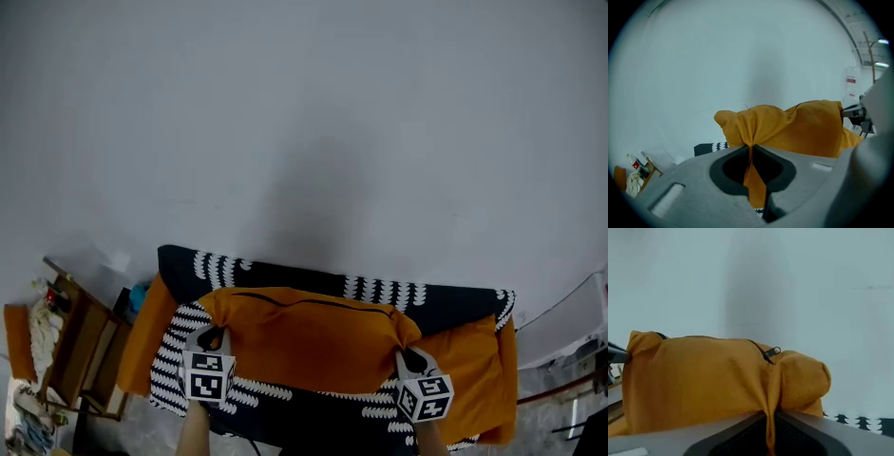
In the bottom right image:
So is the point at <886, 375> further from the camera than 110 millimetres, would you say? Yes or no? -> yes
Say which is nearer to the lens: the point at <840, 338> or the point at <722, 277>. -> point at <840, 338>
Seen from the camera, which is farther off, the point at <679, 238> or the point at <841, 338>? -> point at <679, 238>
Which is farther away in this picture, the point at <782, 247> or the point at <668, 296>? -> point at <668, 296>
